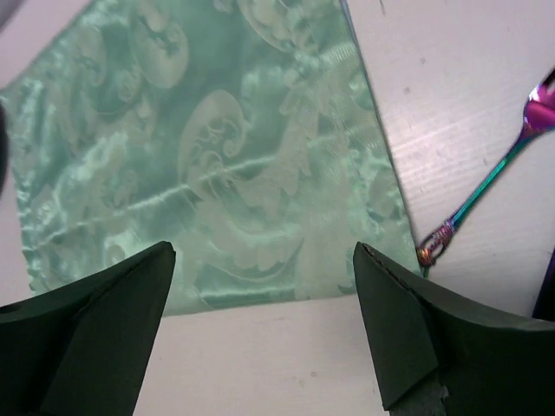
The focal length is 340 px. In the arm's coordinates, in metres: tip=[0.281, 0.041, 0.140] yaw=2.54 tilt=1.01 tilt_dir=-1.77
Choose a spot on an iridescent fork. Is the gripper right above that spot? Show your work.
Iridescent fork: pixel (538, 121)
Where the gripper would land: (356, 236)
Gap right in the picture ≈ 0.111 m
Gap up in the picture ≈ 0.073 m
Picture right, in the arm's axes = (cos(yaw), sin(yaw)) = (cos(2.54), sin(2.54)) = (-0.824, 0.566)
Picture up, in the arm's axes = (-sin(yaw), cos(yaw)) = (-0.566, -0.824)
Move = gap right × picture right + gap up × picture up = 0.111 × (-0.824, 0.566) + 0.073 × (-0.566, -0.824) = (-0.133, 0.003) m
Goal = tip + move = (0.281, 0.041) + (-0.133, 0.003) = (0.148, 0.044) m
Length of the move = √((-0.133)² + 0.003²) = 0.133 m
Lined up (within 0.02 m)? 0.133 ≥ 0.02, so no
